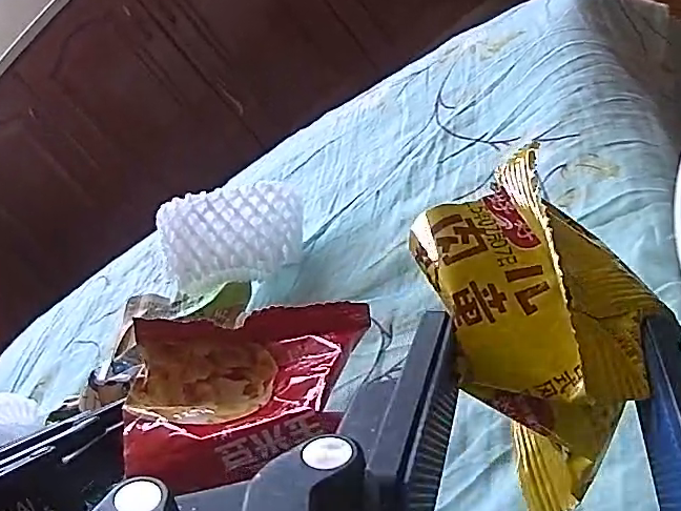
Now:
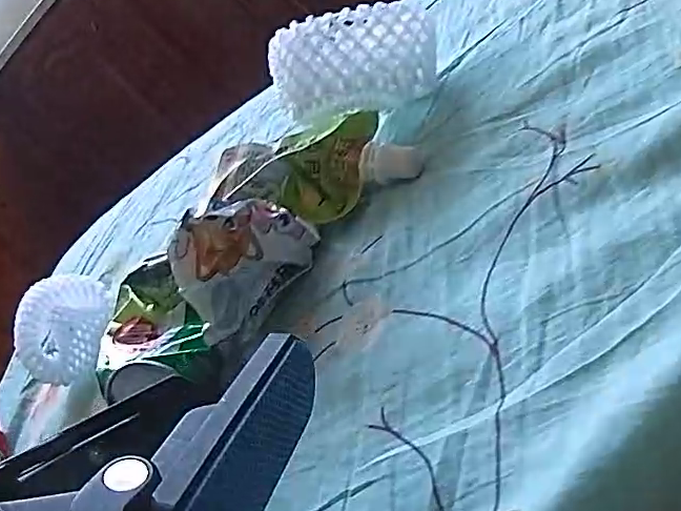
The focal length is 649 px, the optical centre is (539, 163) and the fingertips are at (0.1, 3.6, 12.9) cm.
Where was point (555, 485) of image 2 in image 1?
out of view
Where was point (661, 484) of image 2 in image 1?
out of view
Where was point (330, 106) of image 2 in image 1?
[208, 279]
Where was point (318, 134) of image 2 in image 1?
[200, 301]
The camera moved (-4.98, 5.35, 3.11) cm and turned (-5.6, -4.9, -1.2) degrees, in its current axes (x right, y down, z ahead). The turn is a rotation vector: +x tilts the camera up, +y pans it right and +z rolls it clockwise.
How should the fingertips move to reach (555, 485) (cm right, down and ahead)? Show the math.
In image 1: out of view, so can't triangulate
Estimated depth: about 13.3 cm
Right of the camera: about 0.3 cm
Down from the camera: about 7.2 cm
From the fingertips = (right, down, depth) - fingertips = (0.3, 7.2, 13.3) - (0.1, 3.6, 12.9) = (0.2, 3.6, 0.4) cm
Is that point where the fingertips would close? no
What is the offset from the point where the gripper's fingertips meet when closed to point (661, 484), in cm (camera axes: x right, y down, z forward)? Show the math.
In image 1: out of view, so can't triangulate
Estimated depth: about 13.2 cm
Right of the camera: about 2.7 cm
Down from the camera: about 7.2 cm
From the fingertips = (right, down, depth) - fingertips = (2.7, 7.2, 13.2) - (0.1, 3.6, 12.9) = (2.6, 3.6, 0.3) cm
Is that point where the fingertips would close? no
